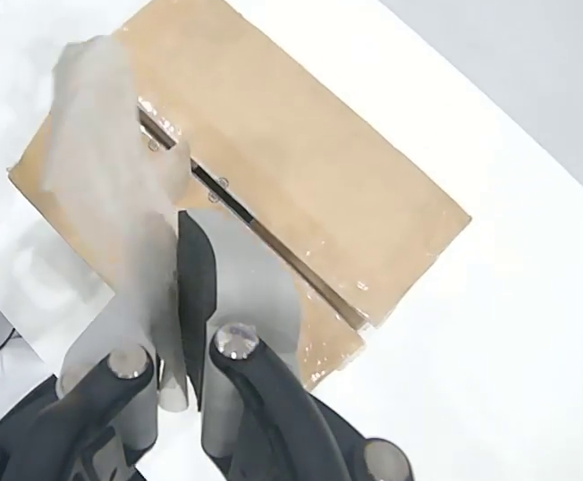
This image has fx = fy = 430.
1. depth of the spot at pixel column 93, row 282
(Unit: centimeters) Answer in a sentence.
From where the picture was taken, the spot at pixel column 93, row 282 is about 49.5 centimeters away.
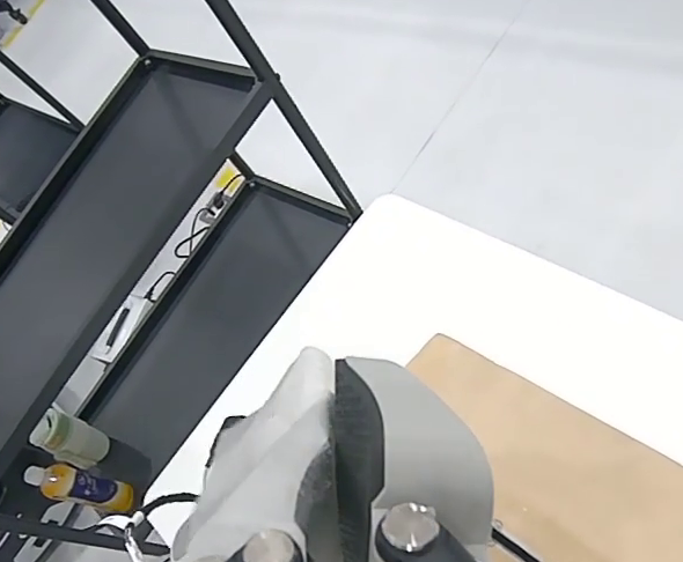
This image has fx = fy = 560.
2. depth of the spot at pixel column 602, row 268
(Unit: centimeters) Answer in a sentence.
From where the picture was taken, the spot at pixel column 602, row 268 is about 131.6 centimeters away.
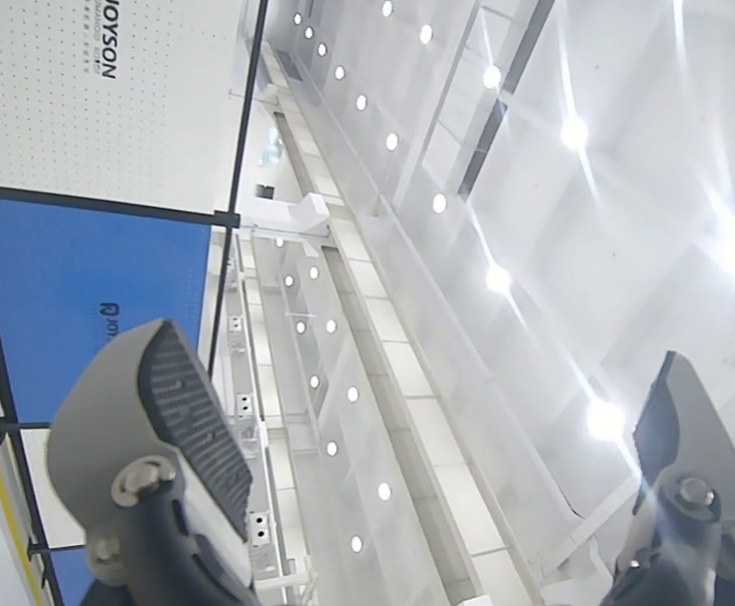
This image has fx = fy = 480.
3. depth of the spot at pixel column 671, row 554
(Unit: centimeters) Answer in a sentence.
From where the picture was taken, the spot at pixel column 671, row 554 is about 6.2 centimeters away.
